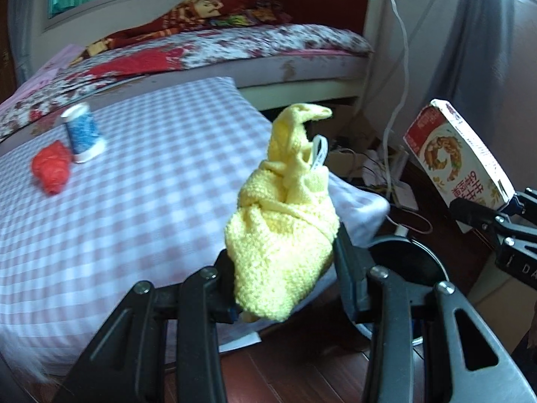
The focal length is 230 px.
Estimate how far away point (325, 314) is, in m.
0.520
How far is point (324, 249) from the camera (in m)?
0.092
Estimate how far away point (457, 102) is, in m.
0.553
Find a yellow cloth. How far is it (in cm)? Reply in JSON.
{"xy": [280, 234], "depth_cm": 8.8}
